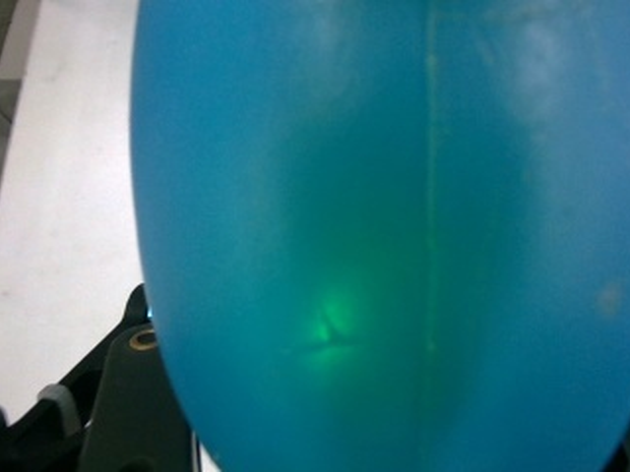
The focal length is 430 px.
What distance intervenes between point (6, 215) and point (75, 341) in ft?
0.32

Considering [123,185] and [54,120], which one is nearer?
[123,185]

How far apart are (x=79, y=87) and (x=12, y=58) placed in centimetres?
116.1

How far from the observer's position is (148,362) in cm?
7.3

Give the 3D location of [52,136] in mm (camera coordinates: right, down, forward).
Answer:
(-173, -66, 282)

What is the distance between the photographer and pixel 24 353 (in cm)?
23.0

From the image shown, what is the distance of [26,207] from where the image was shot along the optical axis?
0.26 meters

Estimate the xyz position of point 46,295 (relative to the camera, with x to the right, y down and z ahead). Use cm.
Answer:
(-15.2, 3.4, 24.2)

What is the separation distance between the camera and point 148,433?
0.196 feet

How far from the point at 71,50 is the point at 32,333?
0.667ft

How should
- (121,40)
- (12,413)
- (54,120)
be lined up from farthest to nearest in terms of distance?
(121,40), (54,120), (12,413)

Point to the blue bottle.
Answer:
(414,227)

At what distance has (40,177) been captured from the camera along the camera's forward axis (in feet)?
0.89

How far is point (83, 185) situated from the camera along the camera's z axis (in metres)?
0.27

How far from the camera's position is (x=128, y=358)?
7.4cm

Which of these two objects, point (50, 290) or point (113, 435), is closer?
point (113, 435)

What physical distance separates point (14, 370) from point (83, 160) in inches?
5.10

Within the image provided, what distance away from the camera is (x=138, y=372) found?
0.231 feet
